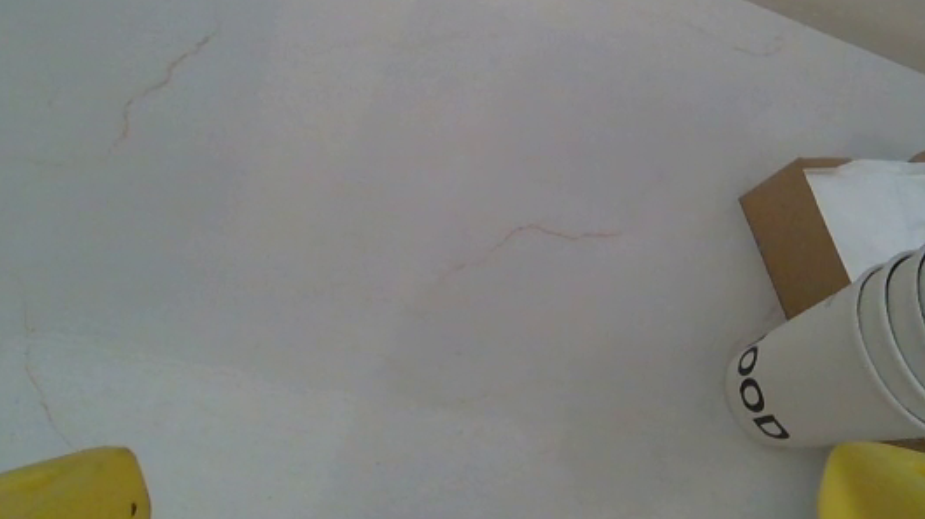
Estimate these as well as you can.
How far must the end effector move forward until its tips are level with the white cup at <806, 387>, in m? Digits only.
0.214

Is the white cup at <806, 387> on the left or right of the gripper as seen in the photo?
right

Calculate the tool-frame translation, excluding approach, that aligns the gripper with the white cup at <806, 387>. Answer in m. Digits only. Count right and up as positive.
(0.171, -0.157)

